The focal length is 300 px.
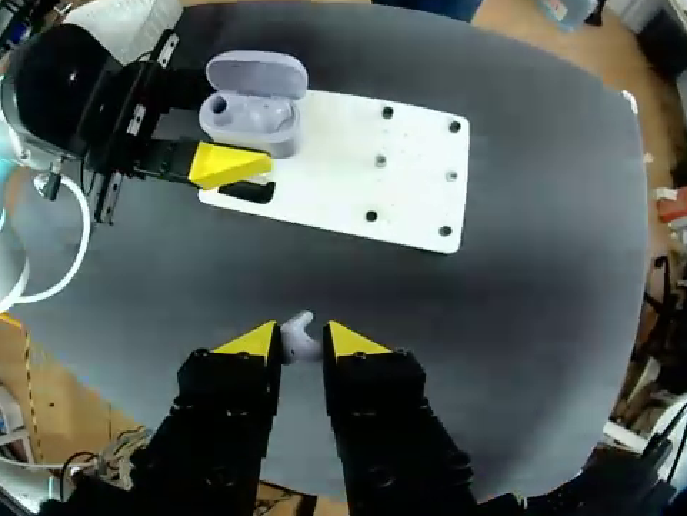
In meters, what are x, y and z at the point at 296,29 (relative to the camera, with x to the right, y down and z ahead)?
(-0.059, -0.317, 0.330)

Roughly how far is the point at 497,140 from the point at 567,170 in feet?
0.385

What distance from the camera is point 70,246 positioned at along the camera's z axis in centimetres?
32.7

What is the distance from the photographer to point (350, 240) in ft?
1.041

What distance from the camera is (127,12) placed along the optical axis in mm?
319

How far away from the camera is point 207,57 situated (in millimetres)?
334

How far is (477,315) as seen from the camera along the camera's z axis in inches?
12.24

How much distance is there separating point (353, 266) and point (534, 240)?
0.725ft

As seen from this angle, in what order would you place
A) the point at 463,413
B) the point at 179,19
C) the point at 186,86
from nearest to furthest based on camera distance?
the point at 186,86, the point at 463,413, the point at 179,19

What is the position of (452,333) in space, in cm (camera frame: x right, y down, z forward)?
(11.9, 8.5, 31.1)

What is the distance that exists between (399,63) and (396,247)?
234 mm

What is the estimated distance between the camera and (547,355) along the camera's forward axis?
1.002 feet

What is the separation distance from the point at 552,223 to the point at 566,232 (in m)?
0.028

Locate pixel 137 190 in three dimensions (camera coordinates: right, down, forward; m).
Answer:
(-0.273, -0.082, 0.328)

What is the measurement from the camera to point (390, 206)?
0.311m

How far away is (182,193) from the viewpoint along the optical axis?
0.326 m

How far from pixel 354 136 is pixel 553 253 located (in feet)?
0.925

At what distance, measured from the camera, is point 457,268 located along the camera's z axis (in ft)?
1.026

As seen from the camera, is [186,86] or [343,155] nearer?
[186,86]

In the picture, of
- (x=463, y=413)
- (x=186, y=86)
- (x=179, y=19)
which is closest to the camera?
(x=186, y=86)

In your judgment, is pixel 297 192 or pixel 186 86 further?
pixel 297 192

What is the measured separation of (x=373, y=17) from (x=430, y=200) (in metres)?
0.280
